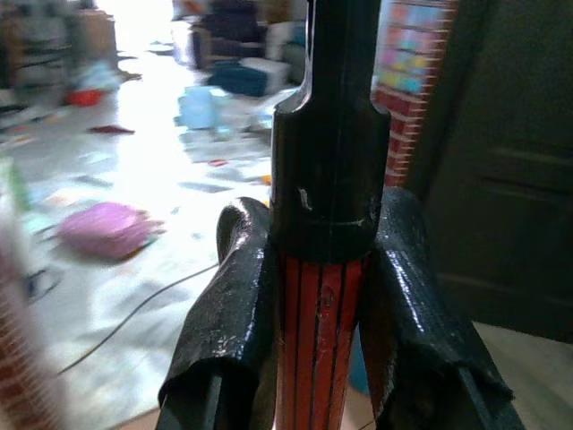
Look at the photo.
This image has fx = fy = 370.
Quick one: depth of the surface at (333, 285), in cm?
Roughly 7.5 centimetres.
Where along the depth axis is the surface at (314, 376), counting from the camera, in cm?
About 9.2 centimetres.
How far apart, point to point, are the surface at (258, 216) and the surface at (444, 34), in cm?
94.4 centimetres
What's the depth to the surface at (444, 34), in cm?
That's 85.2 centimetres.
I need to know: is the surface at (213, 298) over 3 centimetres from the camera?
yes
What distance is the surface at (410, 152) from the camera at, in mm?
Somewhere near 976 millimetres.
